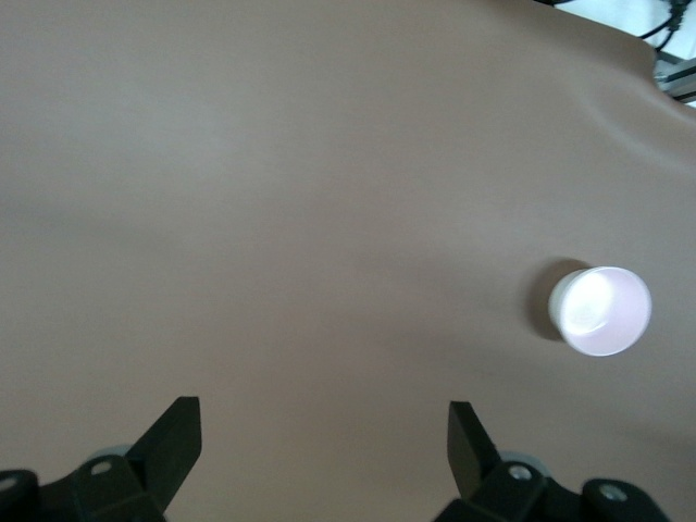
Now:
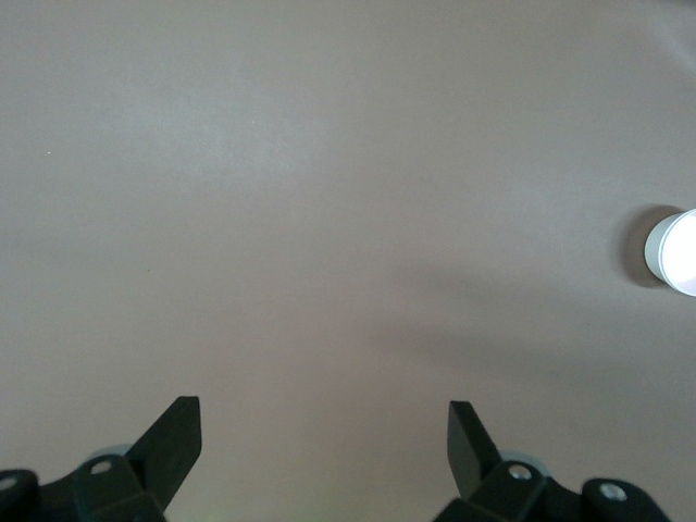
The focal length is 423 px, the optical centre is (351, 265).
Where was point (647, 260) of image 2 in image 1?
[550, 312]
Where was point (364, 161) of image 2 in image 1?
[265, 186]
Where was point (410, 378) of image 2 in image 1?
[301, 416]
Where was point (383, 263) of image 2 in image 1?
[279, 295]
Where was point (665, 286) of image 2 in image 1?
[561, 340]
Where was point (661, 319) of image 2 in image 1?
[561, 371]
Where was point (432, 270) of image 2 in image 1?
[330, 305]
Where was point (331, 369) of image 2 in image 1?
[217, 401]
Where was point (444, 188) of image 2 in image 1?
[348, 222]
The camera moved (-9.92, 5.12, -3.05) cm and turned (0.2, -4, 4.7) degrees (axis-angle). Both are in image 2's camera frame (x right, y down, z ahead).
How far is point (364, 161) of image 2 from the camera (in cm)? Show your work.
In image 1: (265, 186)
Lens distortion: small
With the camera's turn undone = (265, 186) rotated by (-0.2, 4, -4.7) degrees = (289, 194)
Parallax in x = 289 - 364 = -75 px
Pixels from centre = 289 - 351 = -62 px
Depth = (focal length × move right - pixels from centre × move ahead) / parallax = (423 × (-9.92) - (-62) × (-3.05)) / (-75) = (-4196.16 - 189.1) / (-75) = -4385.26 / (-75) = 58.5 cm
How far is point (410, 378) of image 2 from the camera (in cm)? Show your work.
In image 1: (301, 416)
Lens distortion: small
With the camera's turn undone = (301, 416) rotated by (-0.2, 4, -4.7) degrees = (343, 419)
Parallax in x = 343 - 410 = -67 px
Pixels from centre = 343 - 351 = -8 px
Depth = (focal length × move right - pixels from centre × move ahead) / parallax = (423 × (-9.92) - (-8) × (-3.05)) / (-67) = (-4196.16 - 24.4) / (-67) = -4220.56 / (-67) = 63.0 cm
